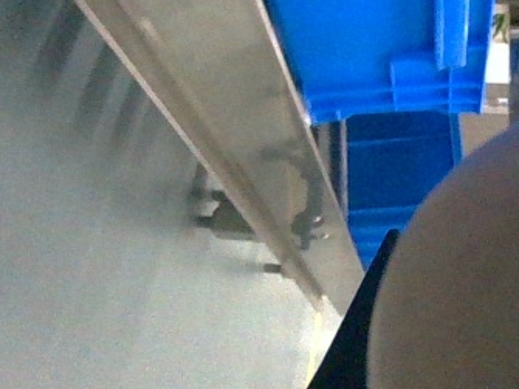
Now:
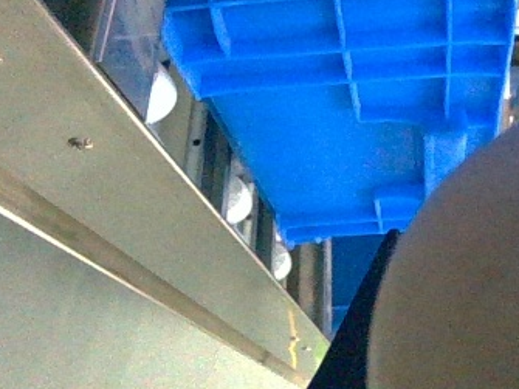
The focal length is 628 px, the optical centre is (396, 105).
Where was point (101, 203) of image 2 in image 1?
[175, 4]
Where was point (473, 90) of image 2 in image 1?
out of view
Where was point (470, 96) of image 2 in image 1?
out of view
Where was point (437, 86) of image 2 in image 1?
out of view
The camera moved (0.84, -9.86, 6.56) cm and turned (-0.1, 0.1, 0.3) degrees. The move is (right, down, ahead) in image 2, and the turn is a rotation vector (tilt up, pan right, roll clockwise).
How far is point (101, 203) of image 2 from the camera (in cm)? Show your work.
In image 1: (175, 4)
Lens distortion: small
Without the rotation = (175, 4) rotated by (0.1, -0.1, -0.3) degrees = (173, 4)
Shift in y = 4 - 203 = -199 px
Pixels from centre = 4 - 105 = -101 px
Depth = (focal length × move down - pixels from centre × move ahead) / shift = (628 × (-9.86) - (-101) × 6.56) / (-199) = (-6192.08 - (-662.56)) / (-199) = -5529.52 / (-199) = 27.8 cm
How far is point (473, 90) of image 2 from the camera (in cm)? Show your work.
In image 1: out of view, so can't triangulate
Estimated depth ≈ 32.6 cm
